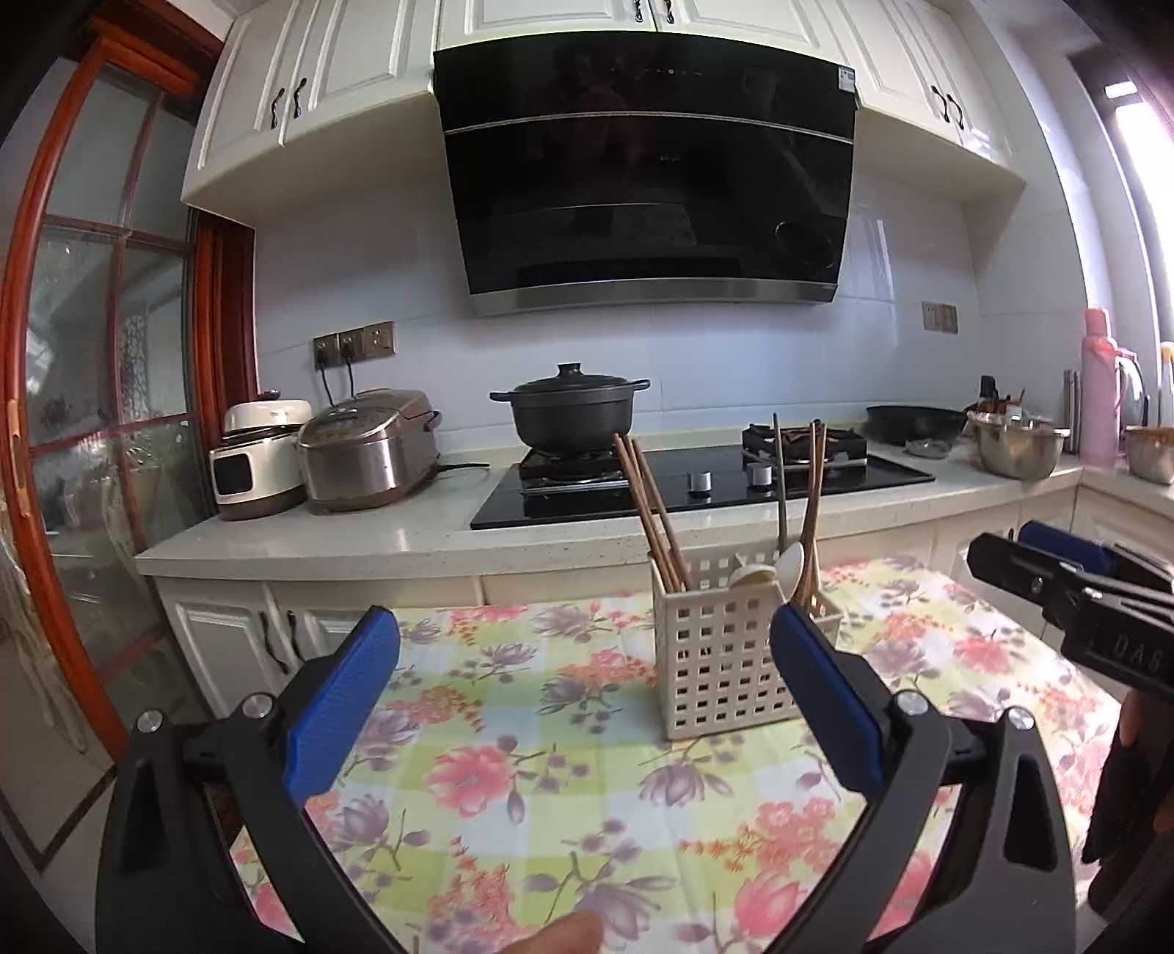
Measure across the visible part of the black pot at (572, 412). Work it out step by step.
Actual size ≈ 25.6 cm
Opposite edges: (495, 392), (631, 424)
Size in the image = √((631 - 495)² + (424 - 392)²) = 140 px
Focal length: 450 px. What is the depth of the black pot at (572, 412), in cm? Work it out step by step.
Depth = focal length × actual size / size in the image = 450 × 25.6 / 140 = 82.3 cm
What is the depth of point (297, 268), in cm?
101.1
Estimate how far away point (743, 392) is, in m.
1.12
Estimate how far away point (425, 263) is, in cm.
103.0
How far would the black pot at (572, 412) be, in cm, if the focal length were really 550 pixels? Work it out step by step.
Depth = focal length × actual size / size in the image = 550 × 25.6 / 140 = 100.6 cm
